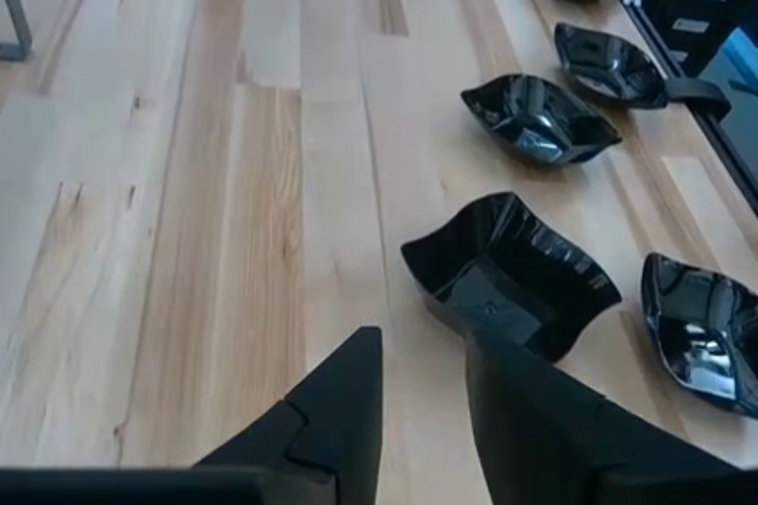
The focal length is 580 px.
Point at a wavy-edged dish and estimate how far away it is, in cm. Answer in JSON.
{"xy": [511, 278], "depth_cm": 31.7}
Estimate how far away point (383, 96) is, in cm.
40.1
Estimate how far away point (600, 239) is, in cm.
35.4
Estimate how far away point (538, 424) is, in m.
0.072
